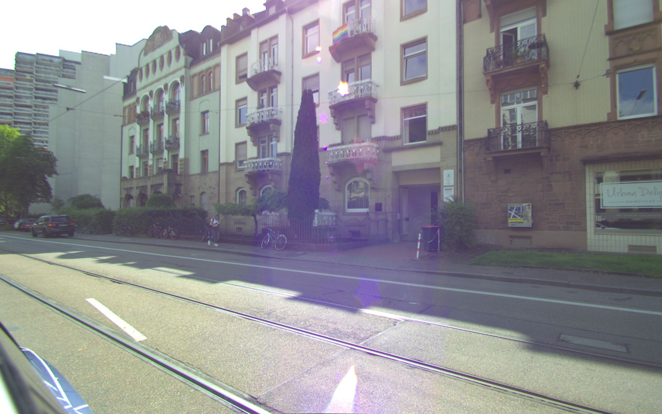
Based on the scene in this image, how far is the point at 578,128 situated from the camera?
46.2 feet

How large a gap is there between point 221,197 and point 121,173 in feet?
67.7

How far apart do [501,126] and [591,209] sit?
505 cm

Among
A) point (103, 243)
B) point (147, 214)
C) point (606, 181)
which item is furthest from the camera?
point (147, 214)

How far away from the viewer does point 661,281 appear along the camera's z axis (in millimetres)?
8117

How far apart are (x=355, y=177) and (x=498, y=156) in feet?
25.9

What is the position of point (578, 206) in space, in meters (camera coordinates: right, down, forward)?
(10.30, 0.04, 14.03)

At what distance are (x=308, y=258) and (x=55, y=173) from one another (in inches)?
2153

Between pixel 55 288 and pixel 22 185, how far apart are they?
5043 cm

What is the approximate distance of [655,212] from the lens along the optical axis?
49.7 ft

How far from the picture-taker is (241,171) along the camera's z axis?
2751 centimetres

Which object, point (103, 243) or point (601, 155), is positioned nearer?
point (601, 155)

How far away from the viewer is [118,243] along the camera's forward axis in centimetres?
2107

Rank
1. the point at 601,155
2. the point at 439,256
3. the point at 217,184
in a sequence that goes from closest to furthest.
the point at 439,256 → the point at 601,155 → the point at 217,184

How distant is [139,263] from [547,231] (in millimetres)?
16019

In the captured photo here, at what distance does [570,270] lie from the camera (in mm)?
9304

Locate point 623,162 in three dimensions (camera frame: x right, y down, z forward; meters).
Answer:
(11.42, -1.63, 13.19)

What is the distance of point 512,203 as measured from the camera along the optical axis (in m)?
15.3

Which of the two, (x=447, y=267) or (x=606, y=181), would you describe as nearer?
(x=447, y=267)

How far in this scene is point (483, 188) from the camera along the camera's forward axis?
53.4 ft

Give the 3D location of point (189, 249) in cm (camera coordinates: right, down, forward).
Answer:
(-668, 208, 1686)

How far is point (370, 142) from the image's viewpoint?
1981 centimetres

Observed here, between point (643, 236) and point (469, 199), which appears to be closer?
point (643, 236)
